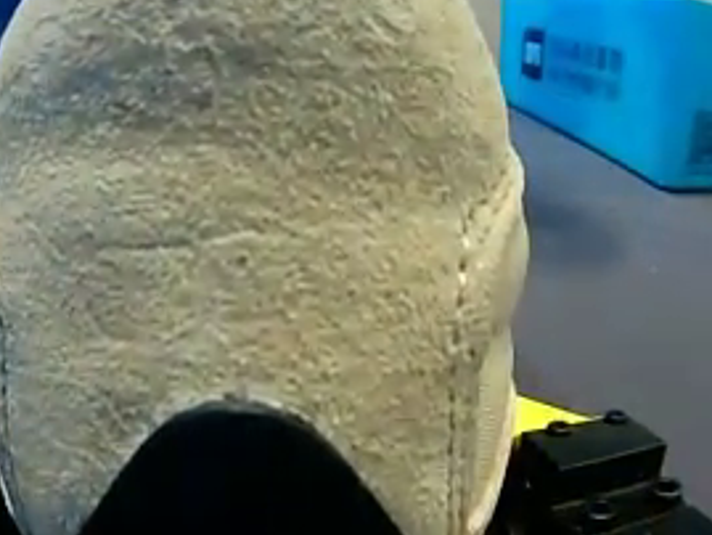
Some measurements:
**Question:** Say the depth of point column 575, row 83. Answer in centimetres. Use a full sentence.
**Answer:** The distance from the camera to point column 575, row 83 is 48.1 cm.

**Question:** Do you think point column 231, row 342 or point column 483, row 11 is closer to the camera? Use a full sentence.
**Answer:** Comparing point column 231, row 342 and point column 483, row 11, the smaller distance from the camera belongs to point column 231, row 342.

**Question:** How far away from the viewer does point column 231, row 221 sit in centimetres? Use a full sentence.
**Answer:** The camera sees point column 231, row 221 at a depth of 6.1 cm.

**Question:** Along the viewing direction, how far away is point column 371, row 250 in centimetres? Use a full sentence.
**Answer:** From where the picture was taken, point column 371, row 250 is about 6.5 cm away.

**Question:** What is the direct line distance between point column 575, row 83 and point column 448, row 295 in centimetres? Use a full sentence.
**Answer:** The segment joining point column 575, row 83 and point column 448, row 295 has a length of 49.0 cm.

**Question:** Tell me how far into the scene point column 448, row 295 sits, measured from the camera. Answer in centimetres. Use a full sentence.
**Answer:** The distance between the lens and point column 448, row 295 is 6.8 cm.

